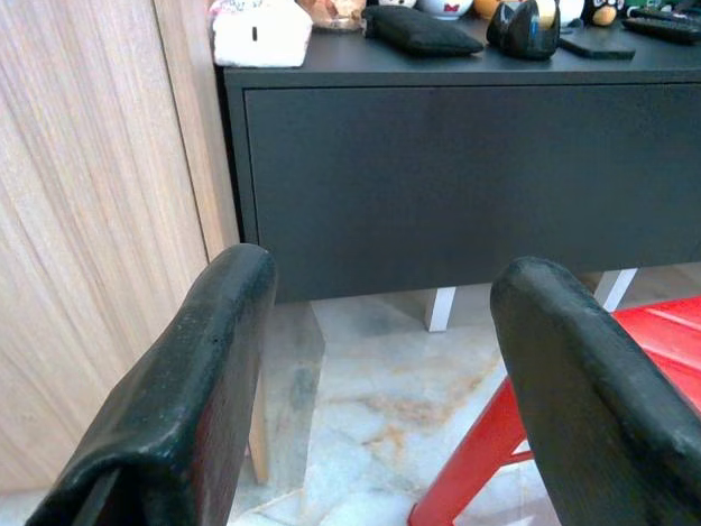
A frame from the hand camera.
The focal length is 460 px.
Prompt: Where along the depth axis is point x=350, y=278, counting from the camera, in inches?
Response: 27.7 inches

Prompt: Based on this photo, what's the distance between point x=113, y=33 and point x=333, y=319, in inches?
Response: 30.7 inches

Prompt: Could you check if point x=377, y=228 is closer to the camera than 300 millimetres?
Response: no

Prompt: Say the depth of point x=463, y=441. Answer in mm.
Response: 528 millimetres

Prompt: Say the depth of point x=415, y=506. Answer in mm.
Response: 677 millimetres

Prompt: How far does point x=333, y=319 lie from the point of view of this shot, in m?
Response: 1.012 metres

